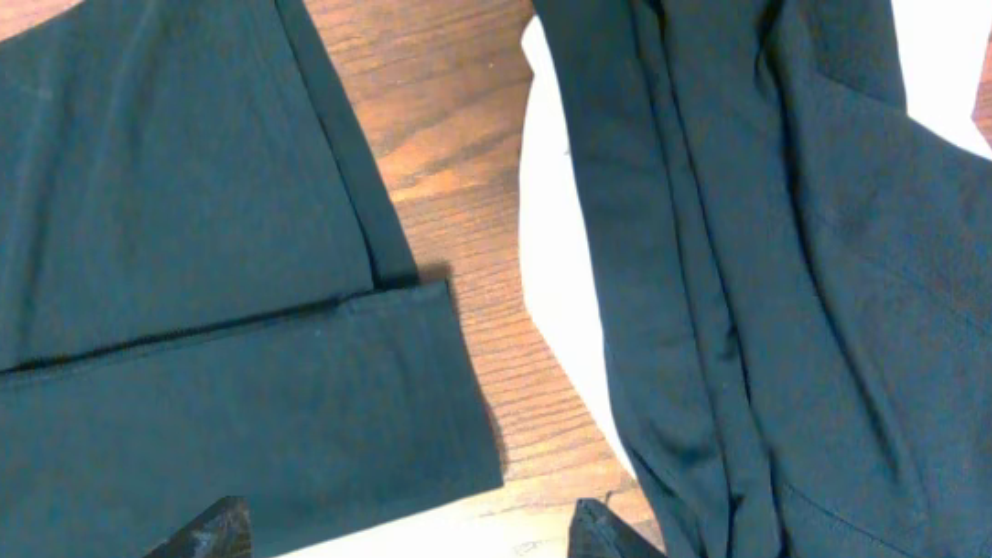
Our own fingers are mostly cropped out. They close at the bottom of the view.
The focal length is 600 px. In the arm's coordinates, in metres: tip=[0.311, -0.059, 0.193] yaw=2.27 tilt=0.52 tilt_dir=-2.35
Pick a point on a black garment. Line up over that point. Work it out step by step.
Black garment: pixel (795, 227)
Going straight down, the gripper lands at: (434, 433)
Error right in the picture ≈ 0.162 m
Error up in the picture ≈ 0.095 m
Picture right, in the arm's axes = (cos(yaw), sin(yaw)) = (cos(2.27), sin(2.27)) = (-0.644, 0.765)
Picture up, in the arm's axes = (-sin(yaw), cos(yaw)) = (-0.765, -0.644)
Move = error right × picture right + error up × picture up = 0.162 × (-0.644, 0.765) + 0.095 × (-0.765, -0.644) = (-0.177, 0.063) m
Target = tip + move = (0.311, -0.059) + (-0.177, 0.063) = (0.134, 0.004) m
Distance to move = √((-0.177)² + 0.063²) = 0.188 m
Already lined up (within 0.02 m)? 0.188 ≥ 0.02, so no
